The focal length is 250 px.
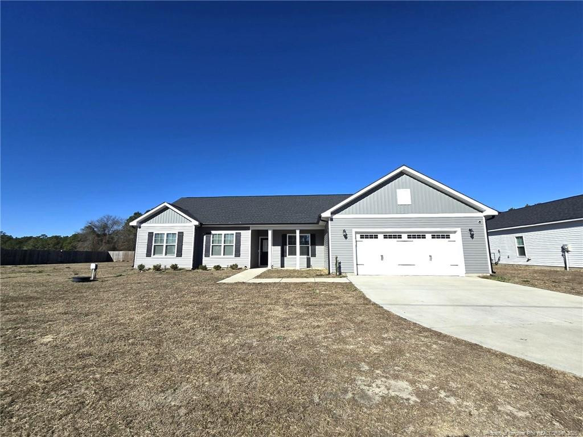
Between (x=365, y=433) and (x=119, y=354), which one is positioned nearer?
(x=365, y=433)

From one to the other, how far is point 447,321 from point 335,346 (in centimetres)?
297

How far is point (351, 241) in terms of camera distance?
13.3m

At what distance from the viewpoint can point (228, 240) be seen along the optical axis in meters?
17.8

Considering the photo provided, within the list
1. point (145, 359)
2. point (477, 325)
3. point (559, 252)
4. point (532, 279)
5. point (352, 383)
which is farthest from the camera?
point (559, 252)

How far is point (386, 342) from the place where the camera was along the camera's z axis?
13.9 feet

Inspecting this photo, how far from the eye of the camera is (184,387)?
2.91 metres

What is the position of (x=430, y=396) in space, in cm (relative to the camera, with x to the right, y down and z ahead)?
(153, 197, 276)

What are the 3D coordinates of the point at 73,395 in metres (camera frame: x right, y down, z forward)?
(-2.42, 1.96, 2.76)

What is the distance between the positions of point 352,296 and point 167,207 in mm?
14840

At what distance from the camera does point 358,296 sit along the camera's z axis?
7844 millimetres

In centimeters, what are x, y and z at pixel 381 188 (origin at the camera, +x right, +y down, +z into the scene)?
(494, -168, 1374)

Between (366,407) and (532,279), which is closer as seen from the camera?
(366,407)

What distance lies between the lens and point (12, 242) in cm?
4325

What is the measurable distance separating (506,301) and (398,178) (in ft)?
26.4

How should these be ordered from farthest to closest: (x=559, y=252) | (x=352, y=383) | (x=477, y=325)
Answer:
(x=559, y=252)
(x=477, y=325)
(x=352, y=383)

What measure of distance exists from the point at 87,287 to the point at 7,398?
8.30m

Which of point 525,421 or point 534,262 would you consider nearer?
point 525,421

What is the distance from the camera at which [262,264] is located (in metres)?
18.7

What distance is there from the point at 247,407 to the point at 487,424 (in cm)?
229

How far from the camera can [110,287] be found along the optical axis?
982 cm

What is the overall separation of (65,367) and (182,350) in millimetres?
1461

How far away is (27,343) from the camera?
4176 mm
